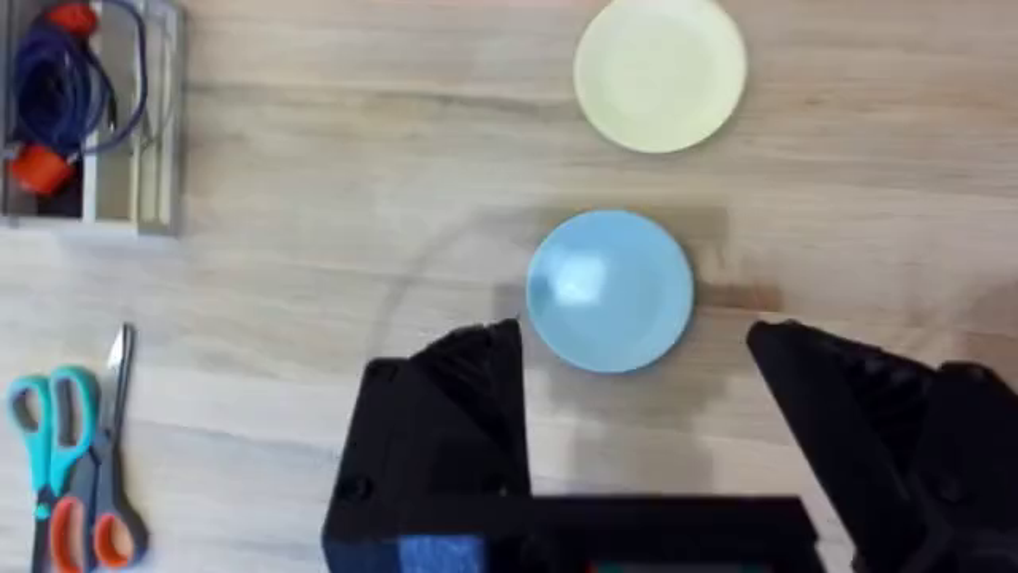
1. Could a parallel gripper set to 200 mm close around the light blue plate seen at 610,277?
yes
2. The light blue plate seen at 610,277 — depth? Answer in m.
about 0.413 m
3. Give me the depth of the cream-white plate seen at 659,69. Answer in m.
about 0.405 m
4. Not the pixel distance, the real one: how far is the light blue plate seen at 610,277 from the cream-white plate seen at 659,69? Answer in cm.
about 14.9 cm
